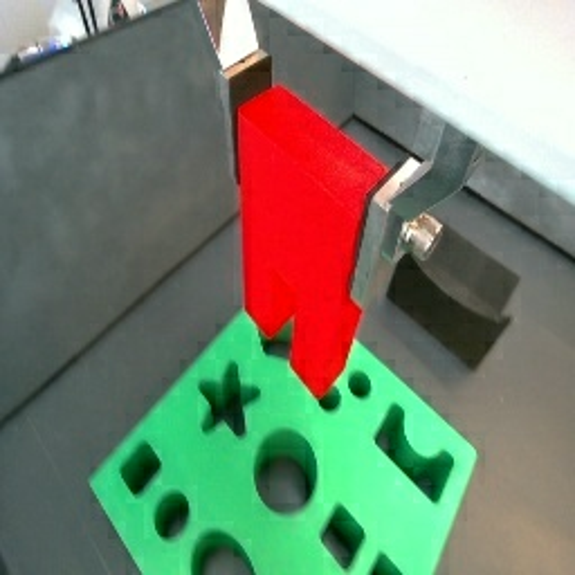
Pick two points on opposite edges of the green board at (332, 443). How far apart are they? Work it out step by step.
Actual size ≈ 29.6 cm
Opposite edges: (122, 443), (468, 443)
Size in the image = 468 - 122 = 346 px
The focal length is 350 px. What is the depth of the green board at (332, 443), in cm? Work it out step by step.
Distance from the camera = focal length * actual size / size in the image = 350 * 29.6 / 346 = 29.9 cm
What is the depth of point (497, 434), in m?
0.362
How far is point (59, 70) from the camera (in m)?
0.366
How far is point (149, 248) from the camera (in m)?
0.423
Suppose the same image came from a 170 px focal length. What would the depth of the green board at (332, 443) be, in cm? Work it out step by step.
Distance from the camera = focal length * actual size / size in the image = 170 * 29.6 / 346 = 14.5 cm
